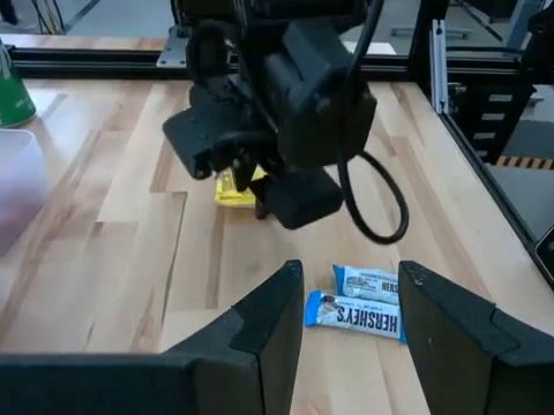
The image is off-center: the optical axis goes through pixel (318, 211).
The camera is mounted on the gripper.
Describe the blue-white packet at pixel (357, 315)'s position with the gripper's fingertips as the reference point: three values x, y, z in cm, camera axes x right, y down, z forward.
(2.3, 6.9, 20.7)
